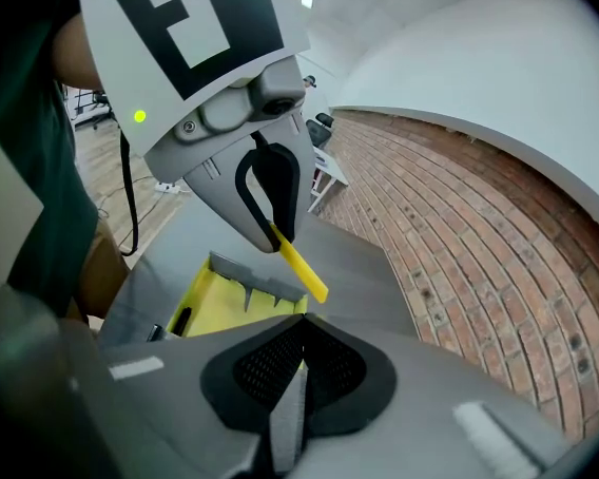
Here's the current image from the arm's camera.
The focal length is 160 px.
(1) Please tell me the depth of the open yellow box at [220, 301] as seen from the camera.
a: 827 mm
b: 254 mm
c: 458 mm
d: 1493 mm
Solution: b: 254 mm
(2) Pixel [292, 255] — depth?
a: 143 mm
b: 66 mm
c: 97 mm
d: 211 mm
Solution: a: 143 mm
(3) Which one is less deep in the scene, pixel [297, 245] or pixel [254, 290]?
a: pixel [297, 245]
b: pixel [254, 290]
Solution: b: pixel [254, 290]
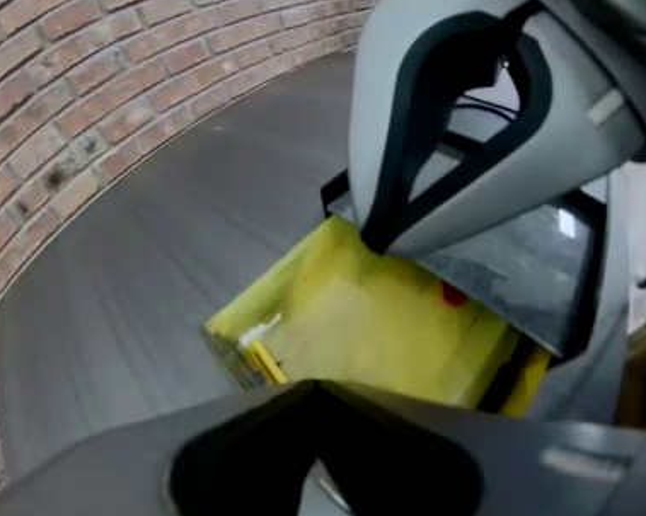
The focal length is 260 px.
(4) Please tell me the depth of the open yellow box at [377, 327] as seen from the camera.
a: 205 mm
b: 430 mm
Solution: a: 205 mm
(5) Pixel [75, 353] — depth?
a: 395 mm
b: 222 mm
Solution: b: 222 mm
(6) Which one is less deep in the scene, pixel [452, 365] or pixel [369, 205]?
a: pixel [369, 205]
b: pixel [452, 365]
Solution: a: pixel [369, 205]
